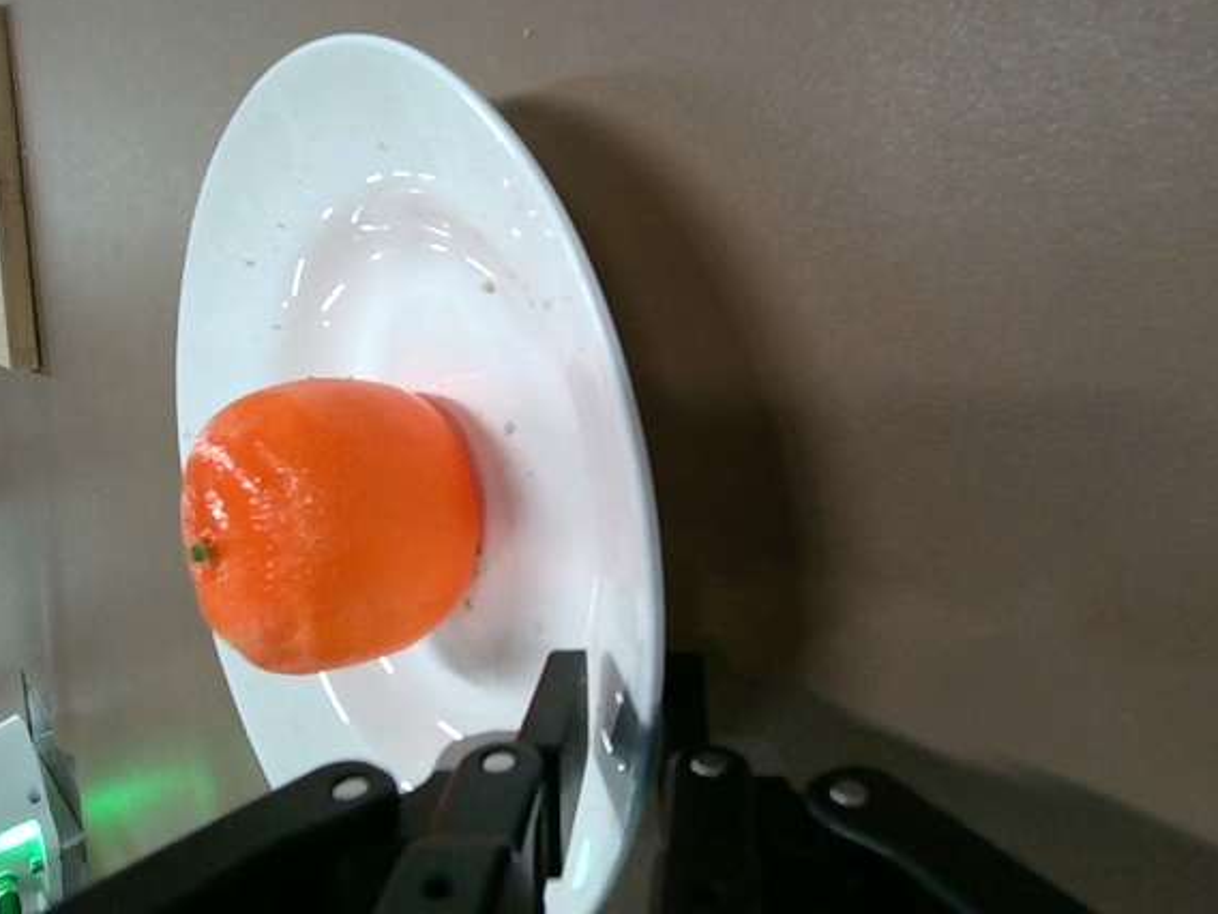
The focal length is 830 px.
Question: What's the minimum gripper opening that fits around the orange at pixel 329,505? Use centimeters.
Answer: It measures about 6.4 centimeters.

